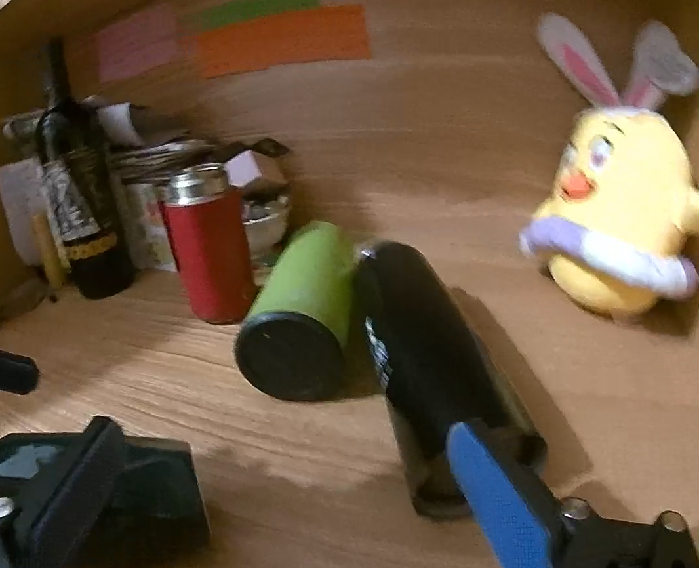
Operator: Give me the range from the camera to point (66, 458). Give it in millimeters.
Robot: 71 millimeters
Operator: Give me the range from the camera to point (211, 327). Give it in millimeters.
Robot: 328 millimeters
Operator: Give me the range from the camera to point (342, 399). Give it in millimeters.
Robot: 248 millimeters
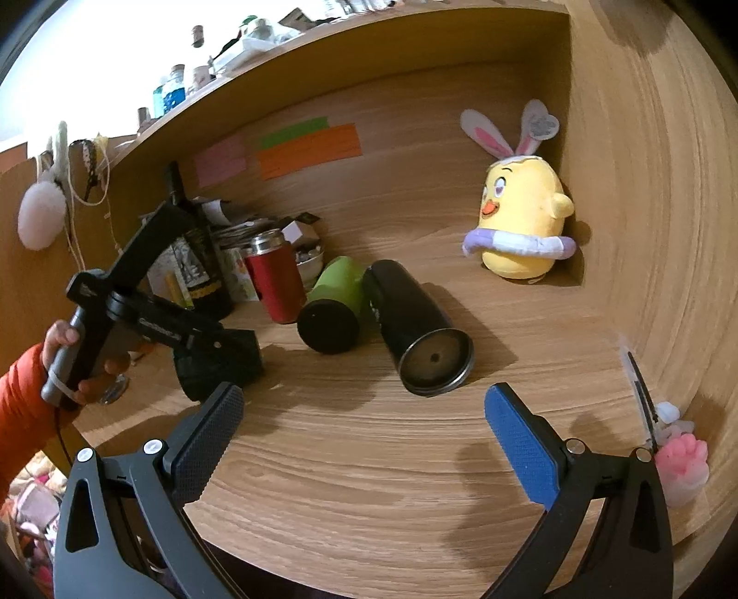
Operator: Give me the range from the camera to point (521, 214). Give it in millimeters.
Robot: 300 millimeters
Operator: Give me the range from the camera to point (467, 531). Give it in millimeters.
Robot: 115 millimeters
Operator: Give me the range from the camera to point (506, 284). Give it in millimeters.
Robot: 371 millimeters
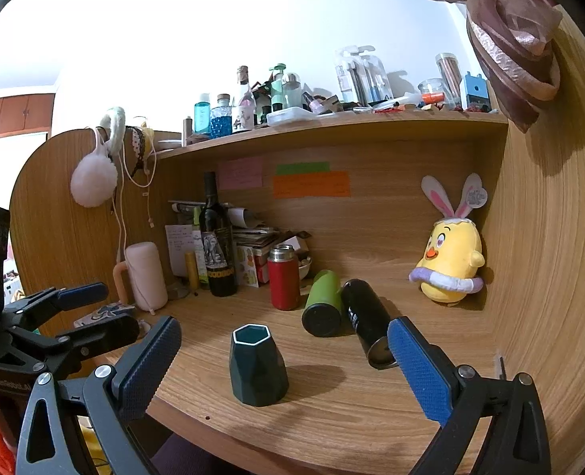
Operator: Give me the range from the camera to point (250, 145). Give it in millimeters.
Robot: 503 millimeters
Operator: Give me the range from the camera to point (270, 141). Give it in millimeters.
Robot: 479 millimeters
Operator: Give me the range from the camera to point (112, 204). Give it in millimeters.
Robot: 461 millimeters
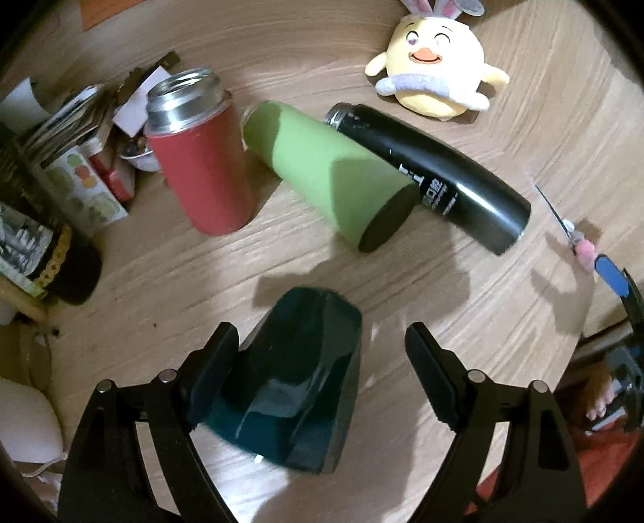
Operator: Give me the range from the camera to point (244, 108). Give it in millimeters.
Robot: 293 millimeters
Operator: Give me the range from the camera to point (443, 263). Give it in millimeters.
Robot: 198 millimeters
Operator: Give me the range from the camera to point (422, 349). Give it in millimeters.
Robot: 90 millimeters
